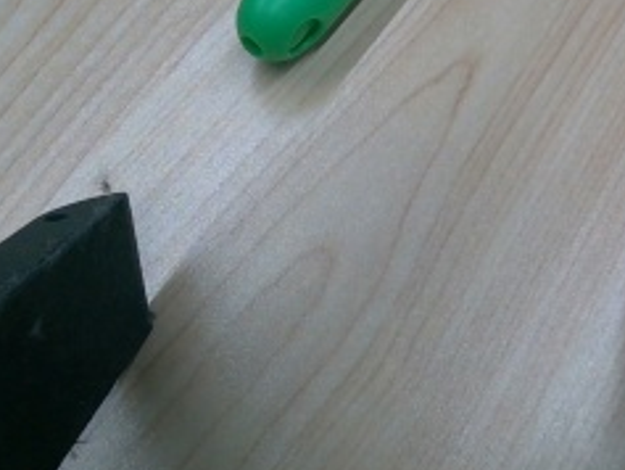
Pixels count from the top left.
distance from the surface at (230, 278) to the surface at (141, 183) (cm) = 2.6
the surface at (141, 183) depth (from camera) (cm) = 10.9
3D distance between the surface at (323, 180) and the surface at (465, 106) (cm) = 3.2
the surface at (610, 135) depth value (cm) = 10.3
straight-line distance the surface at (383, 233) to the surface at (505, 80) (cm) = 4.1
the surface at (383, 233) depth estimate (cm) = 10.1
